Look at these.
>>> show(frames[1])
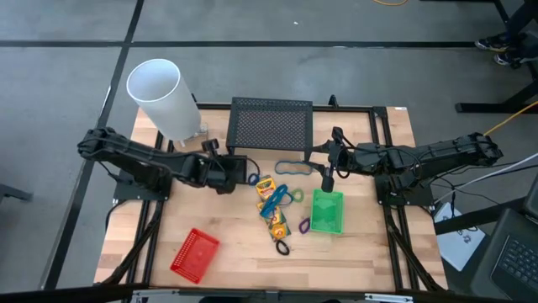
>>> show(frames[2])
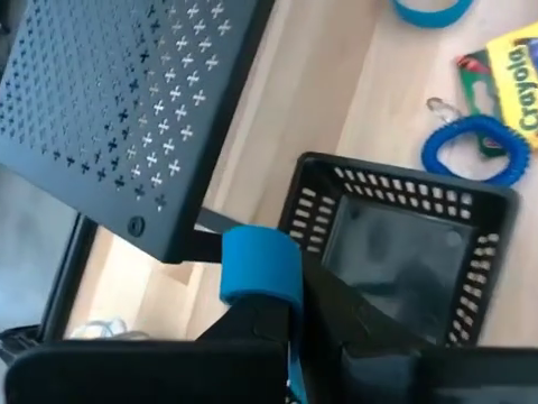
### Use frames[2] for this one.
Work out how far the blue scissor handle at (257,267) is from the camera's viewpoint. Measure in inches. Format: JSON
{"value_in": 3.2}

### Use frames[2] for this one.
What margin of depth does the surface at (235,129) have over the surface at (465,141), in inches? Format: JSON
{"value_in": 3.5}

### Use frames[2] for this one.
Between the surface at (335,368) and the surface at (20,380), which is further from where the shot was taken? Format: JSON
{"value": "surface at (335,368)"}

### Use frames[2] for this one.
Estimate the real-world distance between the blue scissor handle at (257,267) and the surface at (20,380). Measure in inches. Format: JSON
{"value_in": 2.0}

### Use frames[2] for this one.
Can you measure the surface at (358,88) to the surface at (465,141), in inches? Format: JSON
{"value_in": 3.3}

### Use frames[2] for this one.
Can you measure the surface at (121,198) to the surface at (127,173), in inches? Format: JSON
{"value_in": 0.5}

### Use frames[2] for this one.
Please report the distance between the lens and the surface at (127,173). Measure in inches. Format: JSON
{"value_in": 6.7}

